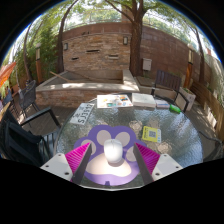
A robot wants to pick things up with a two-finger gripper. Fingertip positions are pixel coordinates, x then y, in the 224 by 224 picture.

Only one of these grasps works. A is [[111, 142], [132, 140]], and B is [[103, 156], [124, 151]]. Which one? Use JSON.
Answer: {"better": "B", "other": "finger_hits_object"}

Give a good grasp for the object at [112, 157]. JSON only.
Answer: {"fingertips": [[101, 151], [124, 150]]}

